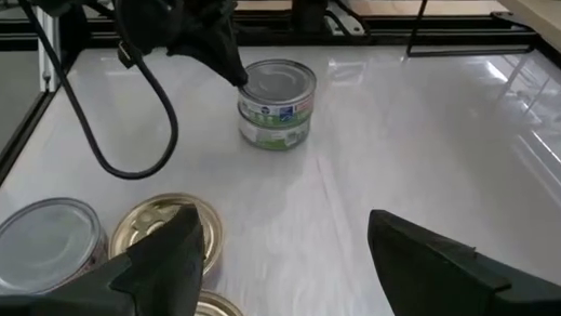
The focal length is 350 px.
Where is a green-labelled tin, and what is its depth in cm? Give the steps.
Location: (278, 93)
Edge pixels: (241, 88), (313, 99)
Span in the image = √((313 − 241)² + (99 − 88)²) = 73 px
Real span ≈ 7.8 cm
Depth = focal length × real span ÷ span in the image = 350 × 7.8 ÷ 73 = 37.4 cm
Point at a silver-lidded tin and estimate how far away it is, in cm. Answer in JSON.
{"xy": [48, 245], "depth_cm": 27.1}
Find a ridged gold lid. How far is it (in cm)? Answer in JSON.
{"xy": [150, 214], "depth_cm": 28.2}
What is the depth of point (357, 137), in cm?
41.1
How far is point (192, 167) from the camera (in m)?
0.378
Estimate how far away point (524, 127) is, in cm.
42.7
